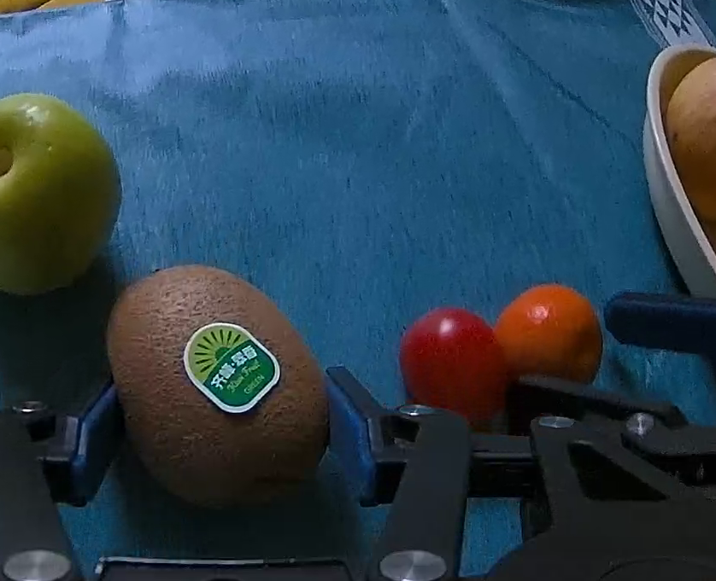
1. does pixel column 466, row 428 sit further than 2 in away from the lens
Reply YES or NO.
YES.
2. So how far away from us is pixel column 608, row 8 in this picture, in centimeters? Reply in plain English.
Looking through the camera, pixel column 608, row 8 is about 34.9 cm away.
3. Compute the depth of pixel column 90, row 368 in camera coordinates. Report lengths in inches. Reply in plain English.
Pixel column 90, row 368 is at a depth of 6.5 in.
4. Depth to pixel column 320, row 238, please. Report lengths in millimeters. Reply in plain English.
The depth of pixel column 320, row 238 is 208 mm.
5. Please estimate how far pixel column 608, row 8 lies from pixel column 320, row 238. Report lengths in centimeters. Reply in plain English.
Pixel column 320, row 238 lies at a distance from pixel column 608, row 8 of about 27.2 cm.
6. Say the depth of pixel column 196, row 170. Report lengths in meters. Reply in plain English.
Pixel column 196, row 170 appears at a camera distance of 0.205 m.
